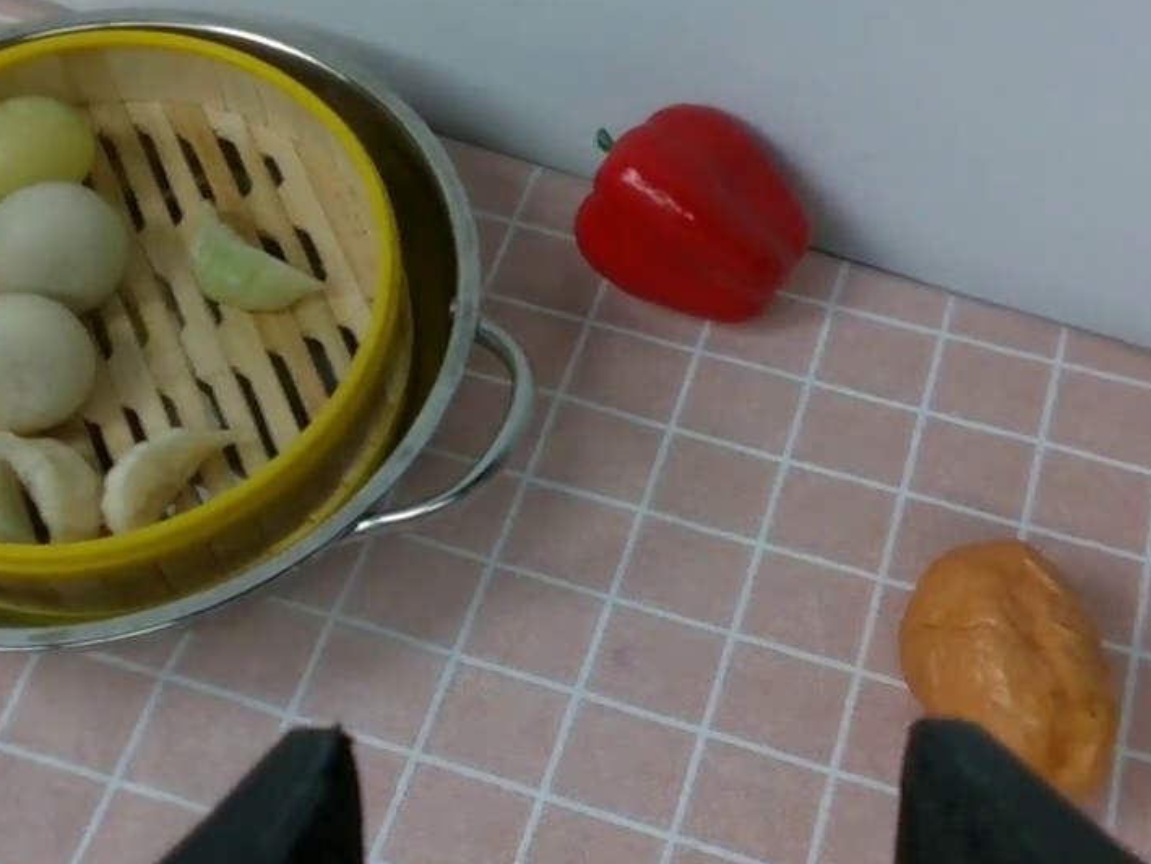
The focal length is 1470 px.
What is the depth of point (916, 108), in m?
0.56
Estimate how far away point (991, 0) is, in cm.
51.2
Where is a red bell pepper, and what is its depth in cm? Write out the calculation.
Pixel: (692, 229)
Edge pixels: (594, 181), (809, 242)
Span in pixels = sqrt((809 - 594)**2 + (242 - 181)**2) = 223 px
Actual span ~ 9.3 cm
Depth = focal length * actual span / span in pixels = 1470 * 9.3 / 223 = 61.3 cm
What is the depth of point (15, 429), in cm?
52.5
